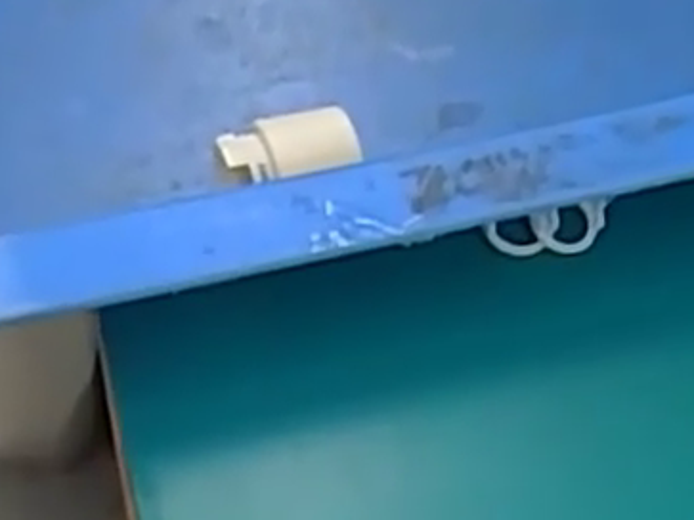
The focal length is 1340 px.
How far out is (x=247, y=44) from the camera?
0.969 feet

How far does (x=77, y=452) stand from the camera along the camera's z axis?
3.331ft

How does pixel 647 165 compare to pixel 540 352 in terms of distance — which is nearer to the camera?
pixel 647 165

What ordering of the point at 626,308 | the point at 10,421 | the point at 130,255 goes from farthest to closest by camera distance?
1. the point at 10,421
2. the point at 626,308
3. the point at 130,255

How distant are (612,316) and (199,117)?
3.77 inches

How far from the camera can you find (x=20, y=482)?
0.999 metres

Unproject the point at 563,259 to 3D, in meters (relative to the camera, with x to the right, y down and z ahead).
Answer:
(0.044, 0.000, 0.272)

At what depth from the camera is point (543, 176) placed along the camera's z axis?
0.238 metres

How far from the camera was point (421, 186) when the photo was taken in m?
0.235

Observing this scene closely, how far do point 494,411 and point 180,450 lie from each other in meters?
0.065

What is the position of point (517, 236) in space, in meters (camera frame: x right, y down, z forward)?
(0.034, -0.005, 0.270)

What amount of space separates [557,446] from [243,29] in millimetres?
113

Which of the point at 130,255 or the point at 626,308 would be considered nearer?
the point at 130,255

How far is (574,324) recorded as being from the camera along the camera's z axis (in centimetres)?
27.2

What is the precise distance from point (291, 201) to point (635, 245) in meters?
0.077

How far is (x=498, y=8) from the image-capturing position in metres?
0.304

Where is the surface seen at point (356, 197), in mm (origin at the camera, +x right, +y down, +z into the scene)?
(2, -11, 234)

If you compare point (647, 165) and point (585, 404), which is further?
point (585, 404)

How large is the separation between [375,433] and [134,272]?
0.073 meters

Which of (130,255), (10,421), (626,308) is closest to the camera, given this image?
(130,255)

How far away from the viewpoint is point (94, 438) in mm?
1004

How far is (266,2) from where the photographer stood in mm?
301
